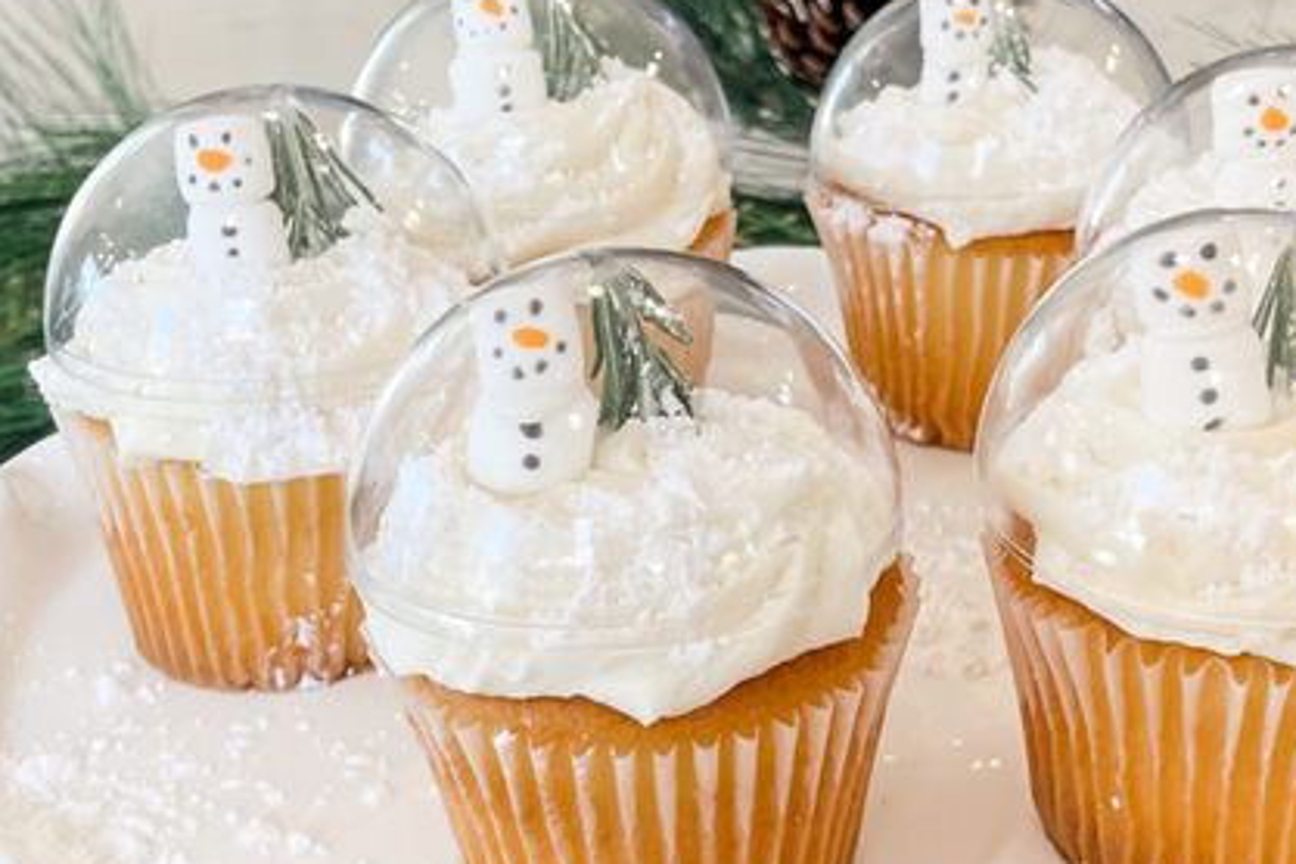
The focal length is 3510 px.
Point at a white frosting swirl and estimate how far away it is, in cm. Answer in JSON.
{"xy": [635, 564], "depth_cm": 44.1}
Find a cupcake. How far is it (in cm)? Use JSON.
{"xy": [638, 607], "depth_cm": 43.9}
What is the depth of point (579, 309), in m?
0.457
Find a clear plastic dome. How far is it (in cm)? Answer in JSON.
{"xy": [1257, 439], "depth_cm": 45.6}
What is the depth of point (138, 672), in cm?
50.9
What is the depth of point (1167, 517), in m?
0.452
